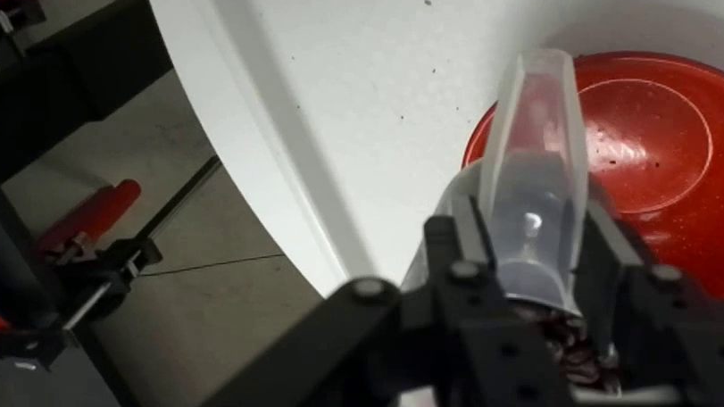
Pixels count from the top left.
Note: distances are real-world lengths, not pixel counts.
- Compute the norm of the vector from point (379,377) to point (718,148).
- It comes to 28 centimetres.
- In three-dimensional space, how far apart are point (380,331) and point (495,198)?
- roughly 6 centimetres
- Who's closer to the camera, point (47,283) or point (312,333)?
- That would be point (312,333).
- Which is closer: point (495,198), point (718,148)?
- Point (495,198), it seems.
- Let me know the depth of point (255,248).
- 171 centimetres or so.
